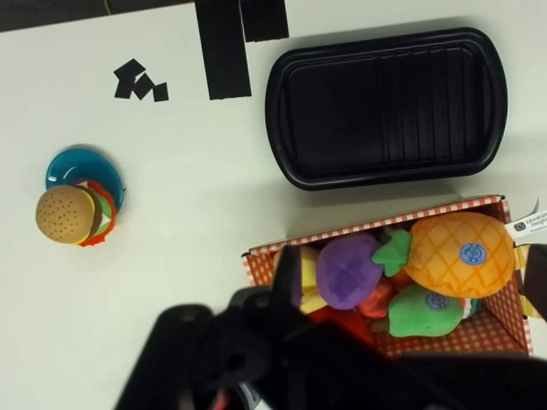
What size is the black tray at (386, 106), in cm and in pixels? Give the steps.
True span ≈ 25.8 cm
Opposite edges: (266, 126), (507, 96)
Span in the image = sqrt((507 - 266)^2 + (126 - 96)^2) = 243 px
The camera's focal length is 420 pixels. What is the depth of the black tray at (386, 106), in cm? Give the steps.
Depth = focal length * true span / span in the image = 420 * 25.8 / 243 = 44.6 cm
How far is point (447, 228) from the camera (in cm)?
38.7
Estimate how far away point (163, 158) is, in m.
0.51
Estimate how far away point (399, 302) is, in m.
0.43
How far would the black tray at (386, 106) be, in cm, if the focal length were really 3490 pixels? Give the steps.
Depth = focal length * true span / span in the image = 3490 * 25.8 / 243 = 370.5 cm
